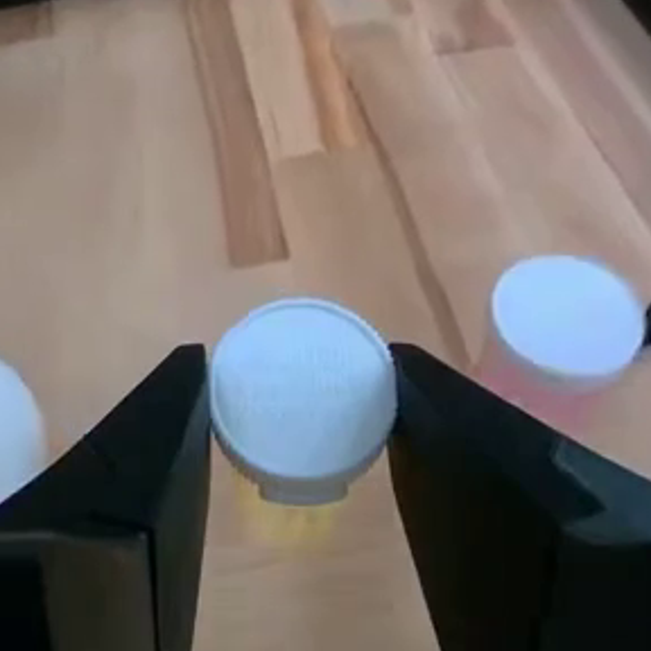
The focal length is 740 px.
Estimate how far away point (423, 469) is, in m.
0.090
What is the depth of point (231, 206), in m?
0.296
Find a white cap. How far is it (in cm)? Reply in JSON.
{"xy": [301, 369], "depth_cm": 10.0}
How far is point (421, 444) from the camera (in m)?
0.090
